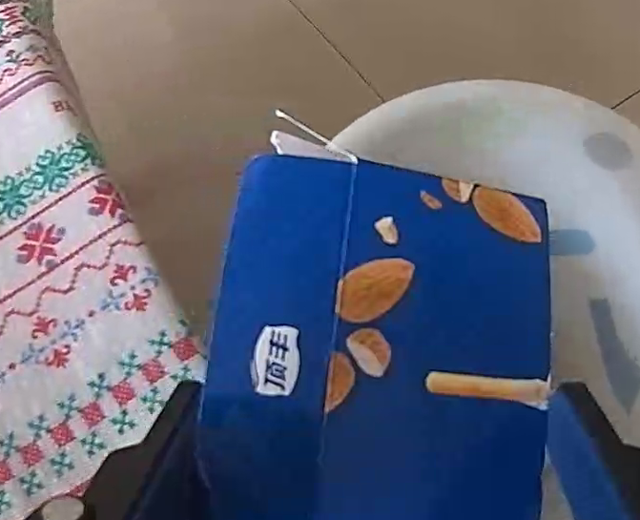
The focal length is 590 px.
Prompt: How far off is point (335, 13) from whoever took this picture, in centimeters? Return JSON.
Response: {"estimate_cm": 65.3}

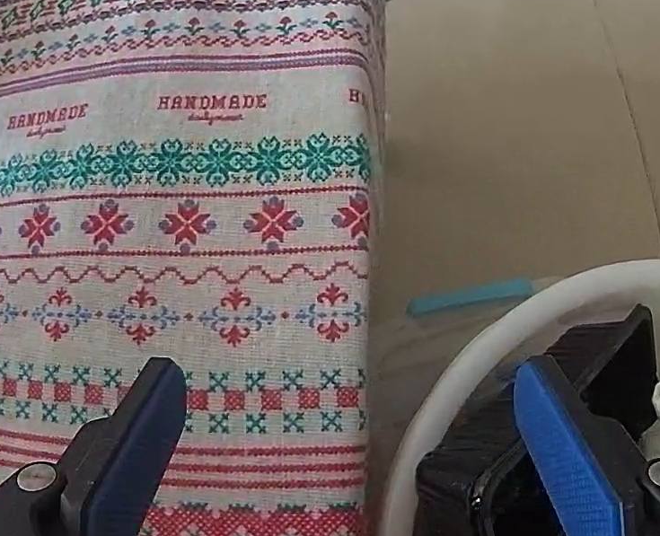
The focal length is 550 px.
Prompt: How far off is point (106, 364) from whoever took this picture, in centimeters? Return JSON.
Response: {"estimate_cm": 16.1}

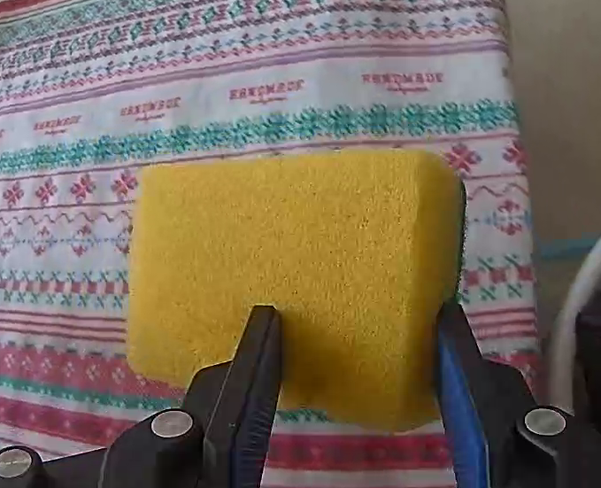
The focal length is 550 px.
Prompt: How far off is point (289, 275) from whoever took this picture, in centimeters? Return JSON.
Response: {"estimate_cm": 12.1}

